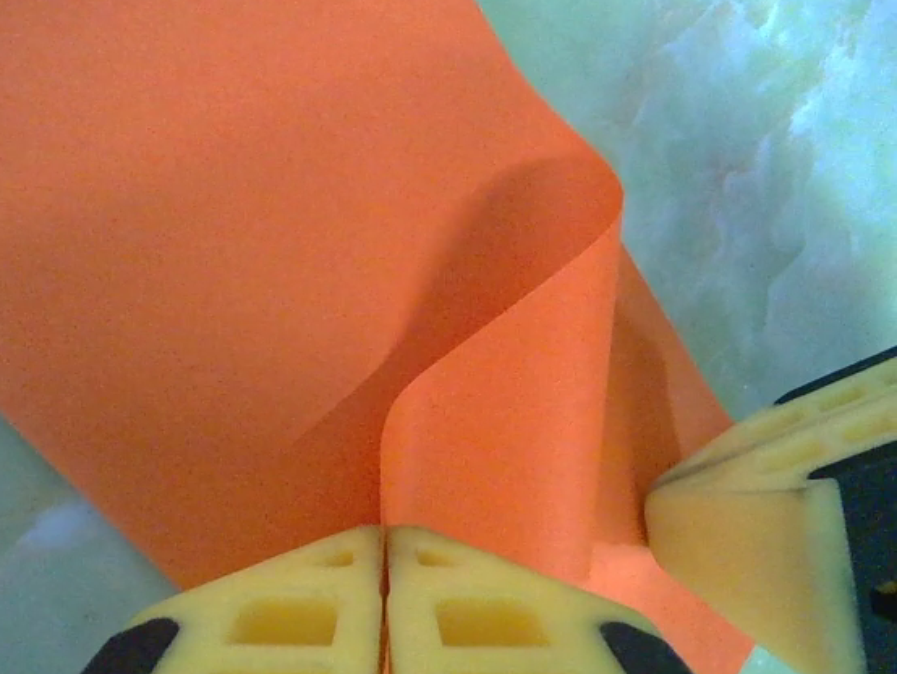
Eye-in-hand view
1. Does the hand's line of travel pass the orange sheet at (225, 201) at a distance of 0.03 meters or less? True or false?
False
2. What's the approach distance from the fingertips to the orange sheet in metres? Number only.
0.019
